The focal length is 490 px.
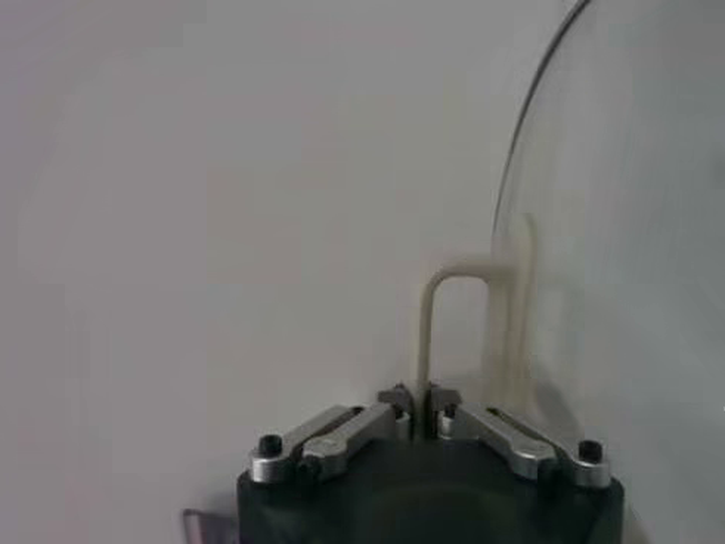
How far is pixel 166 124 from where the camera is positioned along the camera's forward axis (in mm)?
518

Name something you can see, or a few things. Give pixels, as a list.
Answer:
- glass [693, 222]

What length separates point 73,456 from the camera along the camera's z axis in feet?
2.258

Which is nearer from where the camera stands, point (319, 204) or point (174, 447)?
point (319, 204)

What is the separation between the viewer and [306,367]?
63.1cm

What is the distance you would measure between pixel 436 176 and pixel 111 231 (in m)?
0.369

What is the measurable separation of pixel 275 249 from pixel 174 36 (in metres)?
0.235

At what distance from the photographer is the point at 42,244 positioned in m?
0.569

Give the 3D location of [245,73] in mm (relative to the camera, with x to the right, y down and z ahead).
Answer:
(-116, -199, 497)

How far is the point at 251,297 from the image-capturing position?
59.4 cm

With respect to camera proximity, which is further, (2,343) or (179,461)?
(179,461)

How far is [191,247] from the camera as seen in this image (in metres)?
0.571

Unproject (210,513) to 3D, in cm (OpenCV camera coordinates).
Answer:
(-21.5, 34.3, 70.3)

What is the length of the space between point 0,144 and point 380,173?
1.291 feet

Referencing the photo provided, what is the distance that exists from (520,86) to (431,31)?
10.7 centimetres

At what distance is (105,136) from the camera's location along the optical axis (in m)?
0.524

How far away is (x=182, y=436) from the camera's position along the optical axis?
26.60 inches
